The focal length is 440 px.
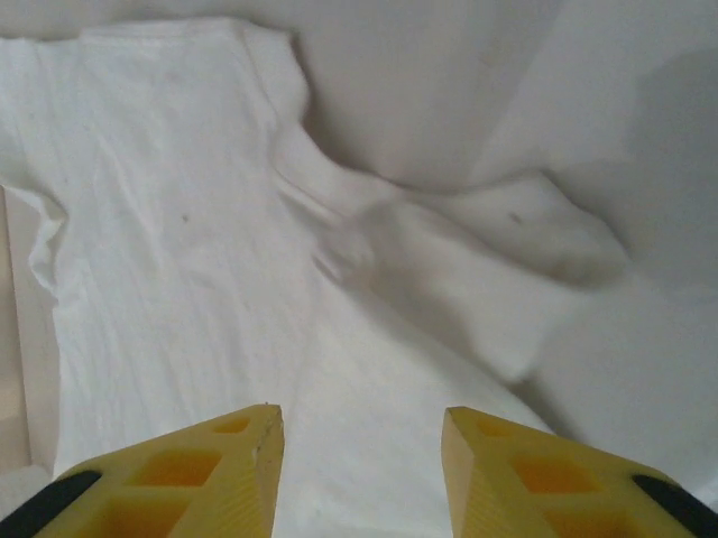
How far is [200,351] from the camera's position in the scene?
0.308 meters

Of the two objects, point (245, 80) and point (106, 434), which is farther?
point (106, 434)

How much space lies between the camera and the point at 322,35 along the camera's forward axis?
18.3 centimetres

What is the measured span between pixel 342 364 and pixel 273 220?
0.083m

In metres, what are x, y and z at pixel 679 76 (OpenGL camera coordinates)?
(0.092, 0.055, -0.124)

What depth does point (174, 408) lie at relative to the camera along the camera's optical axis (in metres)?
0.355

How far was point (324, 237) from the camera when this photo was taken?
0.699 feet

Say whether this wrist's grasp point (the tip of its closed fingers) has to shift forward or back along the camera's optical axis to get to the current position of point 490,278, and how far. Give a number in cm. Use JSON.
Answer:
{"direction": "forward", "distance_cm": 7.9}

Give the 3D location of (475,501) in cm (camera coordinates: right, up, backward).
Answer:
(1.9, -3.8, -7.1)

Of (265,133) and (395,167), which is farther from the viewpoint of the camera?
(265,133)

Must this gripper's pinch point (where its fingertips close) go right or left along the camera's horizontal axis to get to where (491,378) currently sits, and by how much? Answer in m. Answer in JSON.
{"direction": "right", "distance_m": 0.055}

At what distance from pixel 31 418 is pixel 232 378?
503 millimetres

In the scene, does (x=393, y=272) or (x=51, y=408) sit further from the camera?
(x=51, y=408)

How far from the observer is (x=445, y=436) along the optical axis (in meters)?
0.092

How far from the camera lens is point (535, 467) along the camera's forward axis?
7.2 centimetres

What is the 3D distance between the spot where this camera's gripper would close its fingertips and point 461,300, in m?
0.099

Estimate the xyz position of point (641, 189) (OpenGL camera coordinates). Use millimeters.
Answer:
(89, 25, -137)

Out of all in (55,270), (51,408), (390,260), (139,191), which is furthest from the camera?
(51,408)

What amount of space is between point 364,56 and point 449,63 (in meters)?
0.037

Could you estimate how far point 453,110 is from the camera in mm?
162

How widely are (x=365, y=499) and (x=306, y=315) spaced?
0.376ft

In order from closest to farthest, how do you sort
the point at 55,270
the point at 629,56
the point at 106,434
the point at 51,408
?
1. the point at 629,56
2. the point at 55,270
3. the point at 106,434
4. the point at 51,408

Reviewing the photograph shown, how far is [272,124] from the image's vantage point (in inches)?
8.32

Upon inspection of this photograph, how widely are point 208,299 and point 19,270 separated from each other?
314 mm

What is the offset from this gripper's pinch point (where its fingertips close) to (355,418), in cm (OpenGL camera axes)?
(-0.2, -4.7, -14.3)

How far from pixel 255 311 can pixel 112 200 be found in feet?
0.482

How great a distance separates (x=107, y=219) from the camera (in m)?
0.327
